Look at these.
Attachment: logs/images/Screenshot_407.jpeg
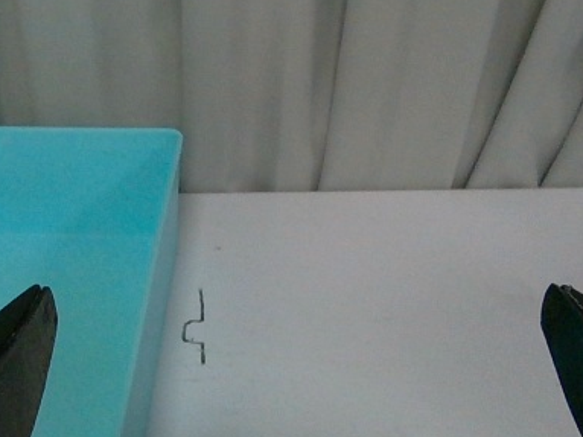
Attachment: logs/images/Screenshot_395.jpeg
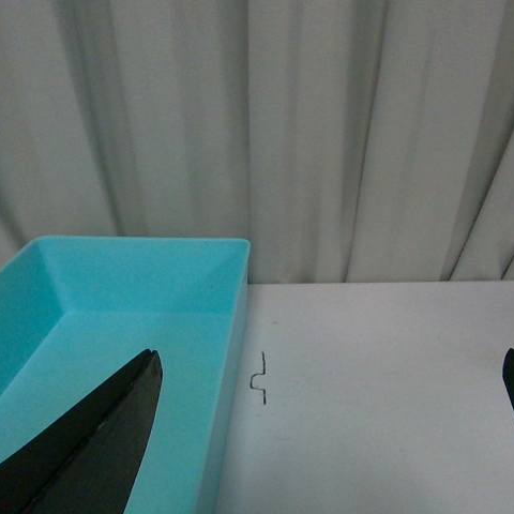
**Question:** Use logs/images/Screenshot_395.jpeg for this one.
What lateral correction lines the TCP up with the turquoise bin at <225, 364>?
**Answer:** 5.5 cm left

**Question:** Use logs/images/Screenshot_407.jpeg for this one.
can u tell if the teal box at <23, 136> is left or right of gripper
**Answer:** left

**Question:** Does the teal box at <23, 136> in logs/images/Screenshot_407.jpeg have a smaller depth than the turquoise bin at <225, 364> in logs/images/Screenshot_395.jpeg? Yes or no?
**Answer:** no

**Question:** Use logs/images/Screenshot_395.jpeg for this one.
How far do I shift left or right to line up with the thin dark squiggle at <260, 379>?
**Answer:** 3.6 cm left

